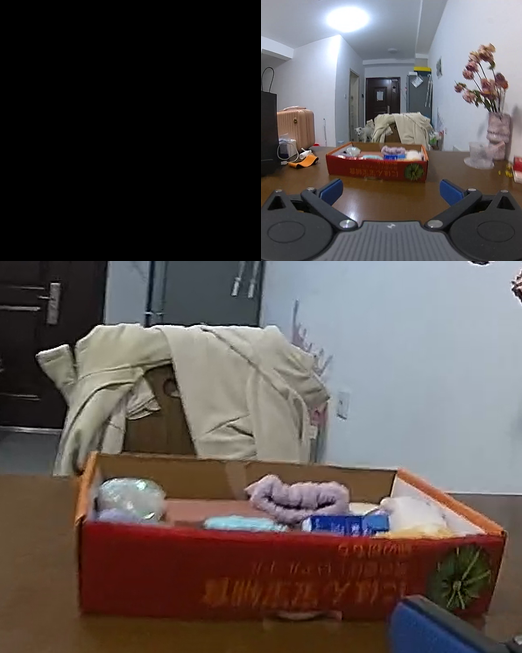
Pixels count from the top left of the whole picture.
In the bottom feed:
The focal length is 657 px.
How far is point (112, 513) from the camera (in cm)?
52.0
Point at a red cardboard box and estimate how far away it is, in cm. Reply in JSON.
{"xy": [275, 572], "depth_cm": 44.4}
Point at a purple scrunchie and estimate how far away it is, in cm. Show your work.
Location: (293, 494)
Edge pixels: (246, 495), (349, 507)
Size in pixels = √((349 − 246)² + (507 − 495)²) = 104 px
Physical size ≈ 10.1 cm
Distance from the camera = focal length × physical size ÷ size in pixels = 657 × 10.1 ÷ 104 = 63.8 cm
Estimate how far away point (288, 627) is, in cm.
44.8
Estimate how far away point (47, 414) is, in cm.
485.6
